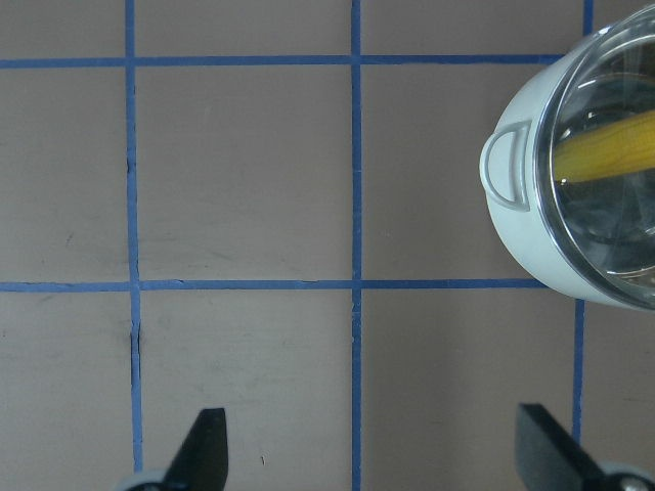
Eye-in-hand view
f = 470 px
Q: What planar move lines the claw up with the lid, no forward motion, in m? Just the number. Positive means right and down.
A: [0.23, -0.13]
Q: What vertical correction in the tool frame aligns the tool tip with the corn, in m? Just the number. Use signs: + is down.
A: -0.12
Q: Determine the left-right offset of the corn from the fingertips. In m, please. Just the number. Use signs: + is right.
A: 0.24
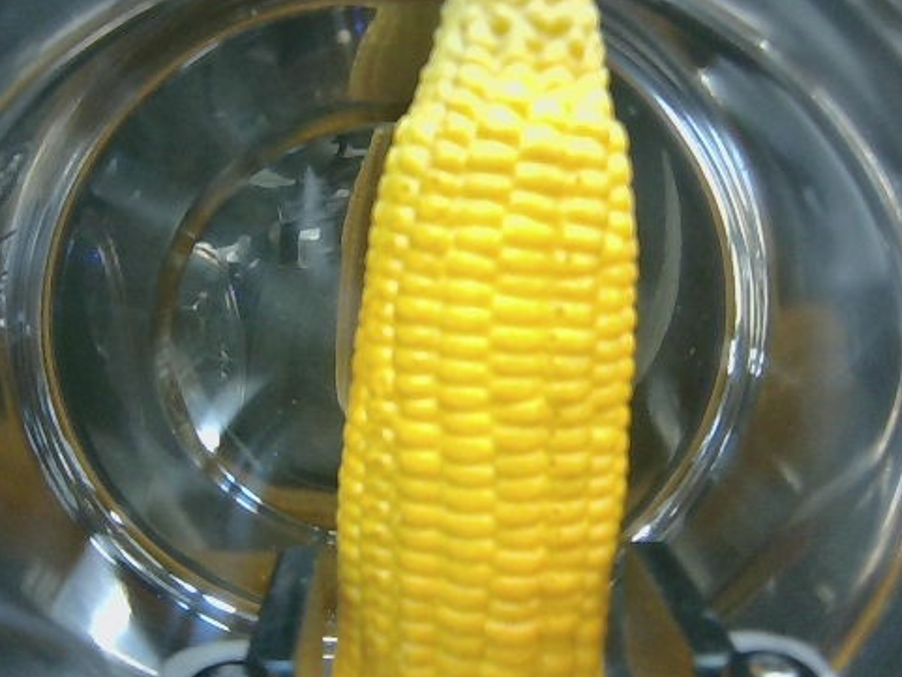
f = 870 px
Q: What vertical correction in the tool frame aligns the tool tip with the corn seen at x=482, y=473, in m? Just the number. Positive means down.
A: -0.03
